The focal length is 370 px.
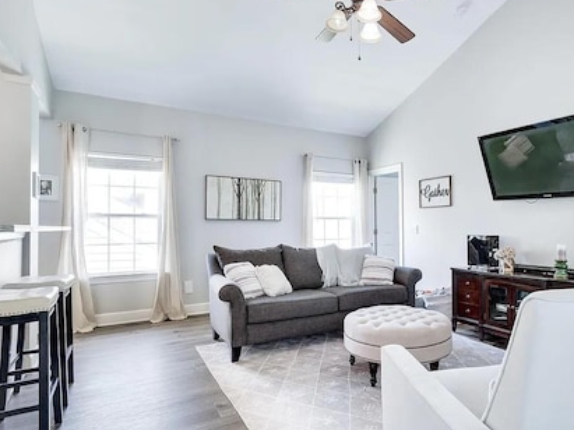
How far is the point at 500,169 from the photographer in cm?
353

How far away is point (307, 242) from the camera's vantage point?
18.1 ft

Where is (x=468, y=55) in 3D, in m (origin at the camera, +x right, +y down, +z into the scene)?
(2.11, -1.84, 4.05)

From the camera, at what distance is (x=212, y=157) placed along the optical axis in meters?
5.19

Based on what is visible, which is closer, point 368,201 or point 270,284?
point 270,284

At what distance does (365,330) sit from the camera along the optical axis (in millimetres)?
2458

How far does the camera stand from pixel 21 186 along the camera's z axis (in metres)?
3.30

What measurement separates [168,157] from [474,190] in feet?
12.2

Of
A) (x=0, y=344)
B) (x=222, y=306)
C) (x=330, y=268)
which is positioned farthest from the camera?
(x=330, y=268)

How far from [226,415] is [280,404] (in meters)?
0.32

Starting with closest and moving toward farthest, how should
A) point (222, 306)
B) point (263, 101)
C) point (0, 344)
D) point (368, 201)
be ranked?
point (0, 344) → point (222, 306) → point (263, 101) → point (368, 201)

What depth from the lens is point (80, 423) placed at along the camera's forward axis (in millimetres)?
2315

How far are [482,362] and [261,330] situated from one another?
191 cm

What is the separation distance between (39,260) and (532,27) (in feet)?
18.3

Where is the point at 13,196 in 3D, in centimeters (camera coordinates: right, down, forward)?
(-208, -13, 329)

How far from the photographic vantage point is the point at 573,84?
9.86ft

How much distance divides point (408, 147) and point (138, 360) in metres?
4.12

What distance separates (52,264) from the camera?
4.45 metres

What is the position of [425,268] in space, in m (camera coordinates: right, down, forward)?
(1.89, 0.73, 4.71)

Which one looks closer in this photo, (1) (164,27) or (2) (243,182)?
(1) (164,27)

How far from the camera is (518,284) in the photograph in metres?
3.03

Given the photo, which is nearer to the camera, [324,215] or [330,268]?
[330,268]

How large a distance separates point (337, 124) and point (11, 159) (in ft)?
12.8
